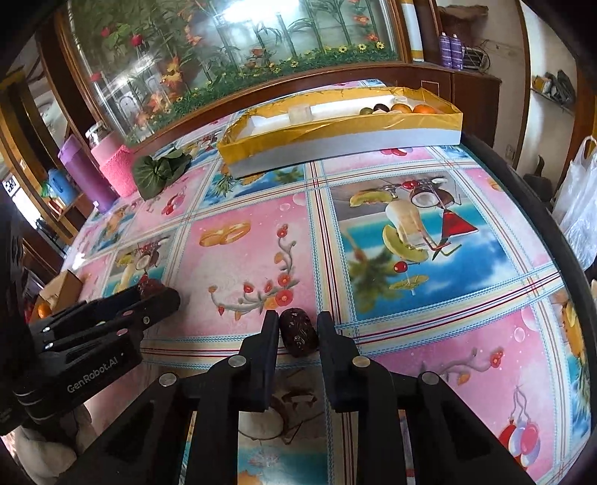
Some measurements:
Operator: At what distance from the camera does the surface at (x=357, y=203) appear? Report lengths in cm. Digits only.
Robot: 18.4
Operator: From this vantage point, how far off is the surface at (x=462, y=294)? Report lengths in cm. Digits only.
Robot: 11.3
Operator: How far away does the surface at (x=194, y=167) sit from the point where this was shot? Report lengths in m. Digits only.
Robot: 0.342
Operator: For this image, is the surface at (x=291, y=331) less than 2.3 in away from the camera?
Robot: nope
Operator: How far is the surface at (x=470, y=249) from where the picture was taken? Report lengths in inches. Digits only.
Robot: 5.0
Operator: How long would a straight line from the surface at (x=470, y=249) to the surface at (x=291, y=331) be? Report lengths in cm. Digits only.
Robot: 13.5
